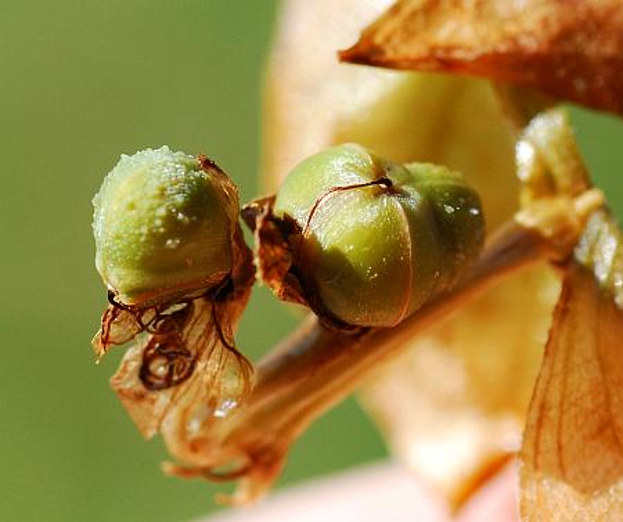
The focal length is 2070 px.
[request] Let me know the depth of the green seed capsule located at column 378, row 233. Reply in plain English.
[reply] From the viewpoint of this photo, the green seed capsule located at column 378, row 233 is 2.2 inches away.
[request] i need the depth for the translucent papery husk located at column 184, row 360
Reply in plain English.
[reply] From the viewpoint of this photo, the translucent papery husk located at column 184, row 360 is 2.3 inches away.
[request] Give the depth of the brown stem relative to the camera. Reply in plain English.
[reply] Along the camera's viewing axis, the brown stem is 2.4 inches out.
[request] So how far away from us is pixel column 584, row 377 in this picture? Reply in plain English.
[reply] The z-distance from the camera to pixel column 584, row 377 is 2.4 inches.
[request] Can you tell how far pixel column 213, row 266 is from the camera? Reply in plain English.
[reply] The distance from the camera to pixel column 213, row 266 is 2.2 inches.
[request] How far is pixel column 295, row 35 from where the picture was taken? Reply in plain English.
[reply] Measured from the camera, pixel column 295, row 35 is 3.3 inches away.
